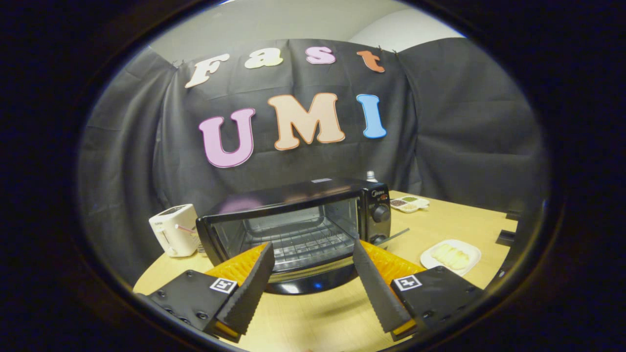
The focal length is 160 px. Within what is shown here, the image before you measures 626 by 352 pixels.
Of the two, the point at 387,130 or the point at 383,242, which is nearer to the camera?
the point at 383,242

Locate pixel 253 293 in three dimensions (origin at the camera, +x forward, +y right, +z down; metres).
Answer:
(0.073, -0.040, 0.083)

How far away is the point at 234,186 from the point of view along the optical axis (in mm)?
702

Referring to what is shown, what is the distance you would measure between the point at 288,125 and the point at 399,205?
647mm

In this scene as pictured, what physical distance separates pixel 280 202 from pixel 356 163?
67.1cm

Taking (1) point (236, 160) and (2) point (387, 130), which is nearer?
(1) point (236, 160)

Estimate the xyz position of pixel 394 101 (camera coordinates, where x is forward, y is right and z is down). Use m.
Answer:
(0.836, 0.523, -0.617)

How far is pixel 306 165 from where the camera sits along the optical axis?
0.766m

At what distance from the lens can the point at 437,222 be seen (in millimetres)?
386

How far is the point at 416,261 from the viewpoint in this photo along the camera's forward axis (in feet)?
0.839

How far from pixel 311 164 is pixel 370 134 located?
39.6cm

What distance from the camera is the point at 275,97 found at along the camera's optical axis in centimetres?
68.7

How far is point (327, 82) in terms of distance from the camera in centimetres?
73.8

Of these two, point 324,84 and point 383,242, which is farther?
point 324,84

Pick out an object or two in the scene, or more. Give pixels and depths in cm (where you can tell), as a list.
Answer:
- toaster oven [298,225]
- divided tray [409,204]: 56.0 cm
- white plate [472,249]
- thin dark rod [401,232]
- dark glossy lip [313,283]: 24.6 cm

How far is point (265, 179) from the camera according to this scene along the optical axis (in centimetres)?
73.0

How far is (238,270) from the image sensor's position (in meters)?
0.087

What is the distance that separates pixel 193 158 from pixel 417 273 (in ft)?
2.996
